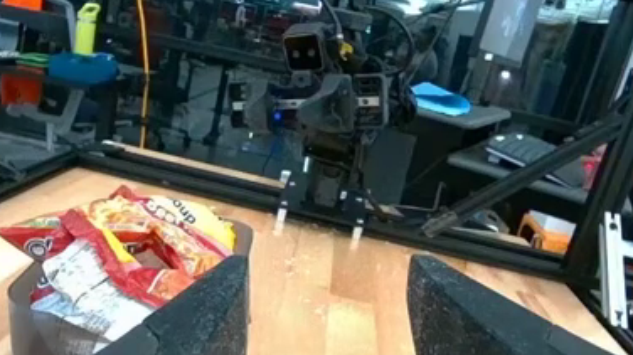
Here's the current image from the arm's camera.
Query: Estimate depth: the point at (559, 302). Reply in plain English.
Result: It's about 71.0 centimeters away.
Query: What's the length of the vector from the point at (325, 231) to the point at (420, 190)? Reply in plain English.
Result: ~52.5 centimeters
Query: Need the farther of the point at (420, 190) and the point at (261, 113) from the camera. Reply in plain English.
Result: Probably the point at (420, 190).
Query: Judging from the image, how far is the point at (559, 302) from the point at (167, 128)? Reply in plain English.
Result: Looks like 337.6 centimeters.
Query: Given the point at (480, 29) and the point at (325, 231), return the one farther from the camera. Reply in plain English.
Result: The point at (480, 29) is the farther one.
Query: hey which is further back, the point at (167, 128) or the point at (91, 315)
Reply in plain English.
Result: The point at (167, 128) lies farther out.
